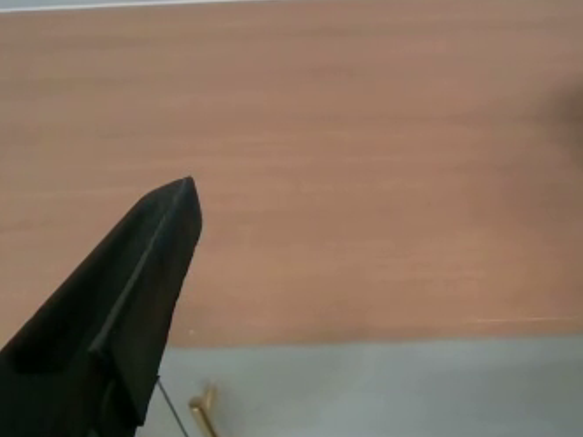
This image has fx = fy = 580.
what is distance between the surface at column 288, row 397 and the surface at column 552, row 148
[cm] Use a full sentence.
Going straight from the surface at column 288, row 397 to the surface at column 552, row 148 covers 30 centimeters.

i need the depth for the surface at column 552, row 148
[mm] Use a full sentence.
The camera sees the surface at column 552, row 148 at a depth of 469 millimeters.

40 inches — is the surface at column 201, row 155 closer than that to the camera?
yes

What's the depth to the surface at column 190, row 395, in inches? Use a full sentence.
The surface at column 190, row 395 lies at roughly 16 inches from the camera.

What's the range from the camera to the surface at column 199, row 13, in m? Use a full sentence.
Seen from the camera, the surface at column 199, row 13 lies at a depth of 0.78 meters.

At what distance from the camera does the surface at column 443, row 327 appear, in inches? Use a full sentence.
The depth of the surface at column 443, row 327 is 14 inches.

